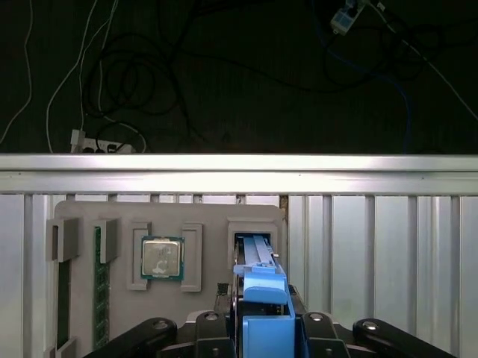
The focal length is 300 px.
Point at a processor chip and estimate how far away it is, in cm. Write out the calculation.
Position in the image: (162, 257)
Edges: (141, 257), (183, 258)
Size in the image = √((183 - 141)² + (258 - 257)²) = 42 px
True size ≈ 3.7 cm
Distance = focal length · true size / size in the image = 300 · 3.7 / 42 = 26.4 cm
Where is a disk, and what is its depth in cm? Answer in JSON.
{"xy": [258, 257], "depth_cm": 17.5}
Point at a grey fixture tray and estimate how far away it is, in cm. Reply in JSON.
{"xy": [201, 212], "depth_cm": 27.0}
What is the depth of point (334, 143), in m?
1.117
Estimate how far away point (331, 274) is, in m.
0.277
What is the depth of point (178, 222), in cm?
26.9
